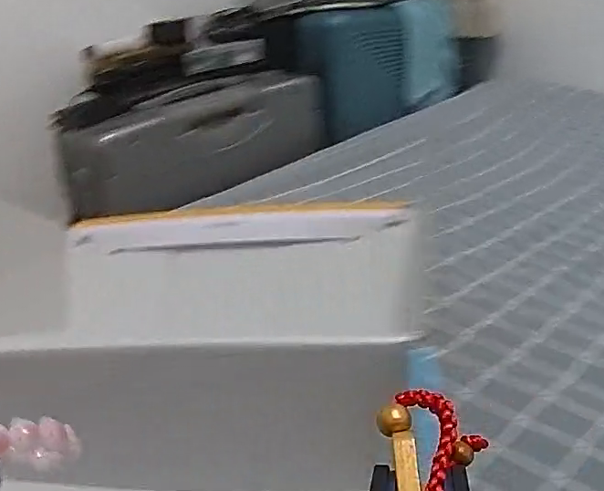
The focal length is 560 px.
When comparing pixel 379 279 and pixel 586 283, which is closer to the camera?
pixel 379 279

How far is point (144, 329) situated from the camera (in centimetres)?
52.7

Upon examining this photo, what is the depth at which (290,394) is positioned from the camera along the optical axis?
0.294 m

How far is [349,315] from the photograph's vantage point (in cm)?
50.1

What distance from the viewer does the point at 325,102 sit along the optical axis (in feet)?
3.469

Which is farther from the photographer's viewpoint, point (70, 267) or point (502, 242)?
point (502, 242)

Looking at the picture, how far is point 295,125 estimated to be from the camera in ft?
3.344

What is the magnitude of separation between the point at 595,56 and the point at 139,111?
0.935 metres

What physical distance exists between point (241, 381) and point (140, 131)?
2.069 ft

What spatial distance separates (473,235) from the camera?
2.190 feet

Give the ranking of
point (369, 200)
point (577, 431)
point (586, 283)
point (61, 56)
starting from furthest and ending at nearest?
point (61, 56)
point (369, 200)
point (586, 283)
point (577, 431)

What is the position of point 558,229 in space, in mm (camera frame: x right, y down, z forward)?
(325, -28, 668)

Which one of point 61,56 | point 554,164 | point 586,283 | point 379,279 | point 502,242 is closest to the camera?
point 379,279

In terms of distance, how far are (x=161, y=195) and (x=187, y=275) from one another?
14.90 inches

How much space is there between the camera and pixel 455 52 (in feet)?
3.952

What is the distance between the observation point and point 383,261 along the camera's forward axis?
50.6cm

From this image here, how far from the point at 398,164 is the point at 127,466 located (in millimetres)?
677

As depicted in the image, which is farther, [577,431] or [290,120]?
[290,120]

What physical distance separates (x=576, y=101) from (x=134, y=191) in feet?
2.874

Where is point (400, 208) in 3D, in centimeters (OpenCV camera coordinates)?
(8.9, -3.5, 51.4)

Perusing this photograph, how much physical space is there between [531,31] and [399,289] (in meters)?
0.976

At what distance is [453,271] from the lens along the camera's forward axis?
588 millimetres

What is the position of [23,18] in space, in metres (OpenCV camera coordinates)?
(-0.521, -0.424, 0.877)
